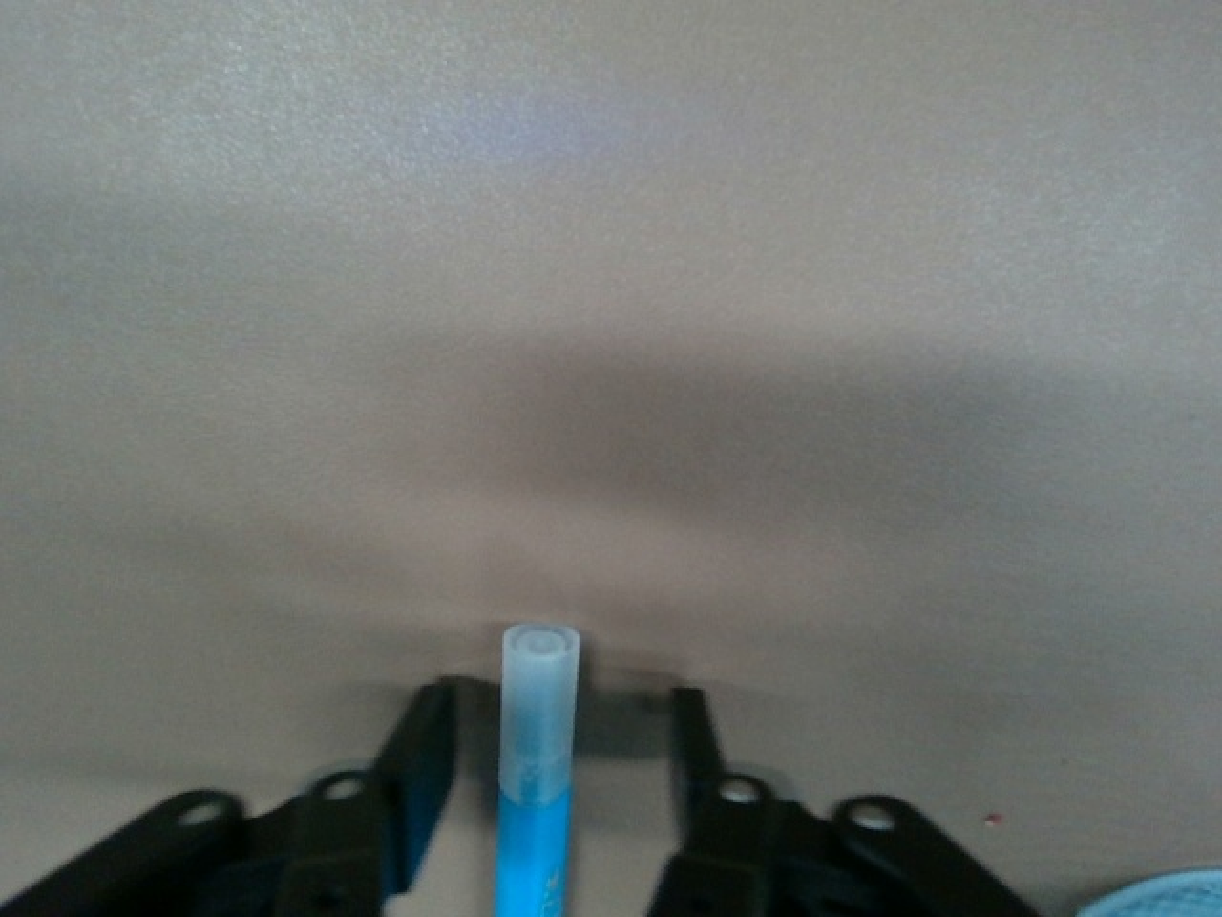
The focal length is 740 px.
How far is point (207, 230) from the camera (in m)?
0.13
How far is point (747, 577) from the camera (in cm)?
15.3
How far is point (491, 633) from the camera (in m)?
0.15
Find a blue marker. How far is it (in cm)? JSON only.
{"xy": [533, 795], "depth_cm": 15.4}
